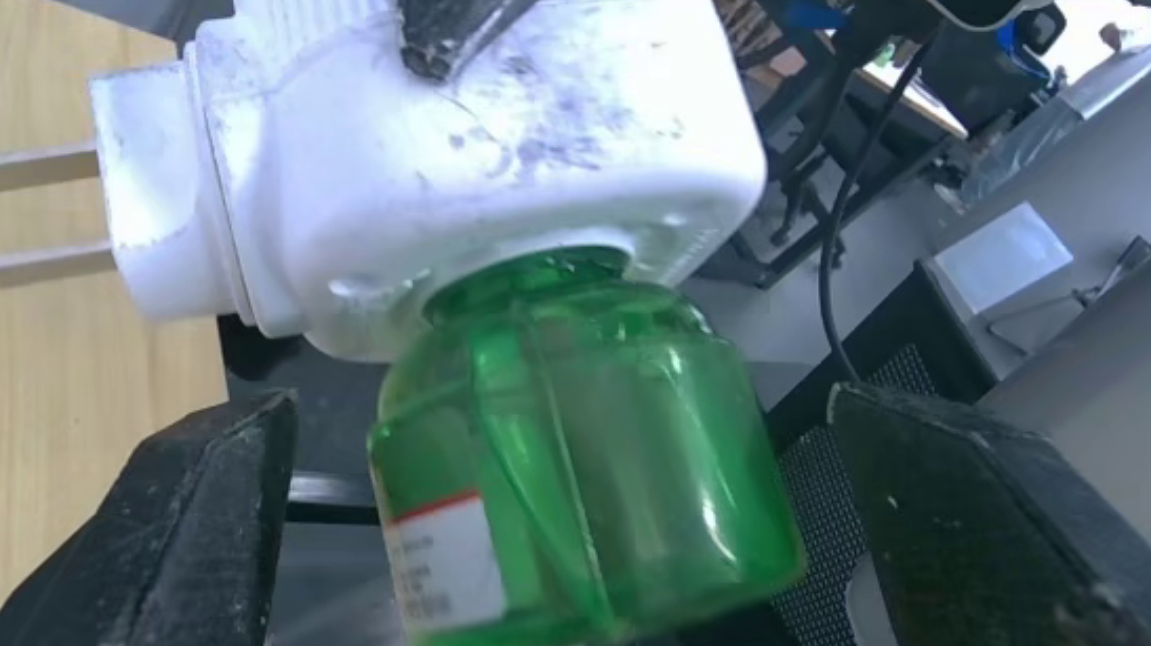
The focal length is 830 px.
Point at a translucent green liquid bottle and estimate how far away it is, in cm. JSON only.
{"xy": [577, 482], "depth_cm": 8.1}
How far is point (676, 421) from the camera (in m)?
0.08
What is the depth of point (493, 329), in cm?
8.3
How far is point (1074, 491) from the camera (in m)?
0.07
